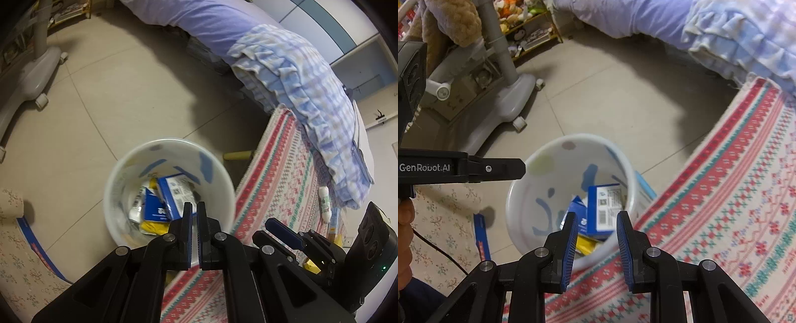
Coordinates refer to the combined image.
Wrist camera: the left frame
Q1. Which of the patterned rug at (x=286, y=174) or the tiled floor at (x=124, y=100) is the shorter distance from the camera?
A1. patterned rug

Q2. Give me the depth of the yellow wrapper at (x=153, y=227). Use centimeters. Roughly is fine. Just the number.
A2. 30

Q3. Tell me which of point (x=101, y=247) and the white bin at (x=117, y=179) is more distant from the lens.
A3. point (x=101, y=247)

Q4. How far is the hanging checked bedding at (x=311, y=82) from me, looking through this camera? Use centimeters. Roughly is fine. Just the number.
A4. 32

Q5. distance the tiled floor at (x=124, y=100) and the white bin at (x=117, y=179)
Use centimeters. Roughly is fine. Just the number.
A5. 48

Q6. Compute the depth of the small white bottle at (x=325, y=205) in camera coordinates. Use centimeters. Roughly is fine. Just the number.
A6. 34

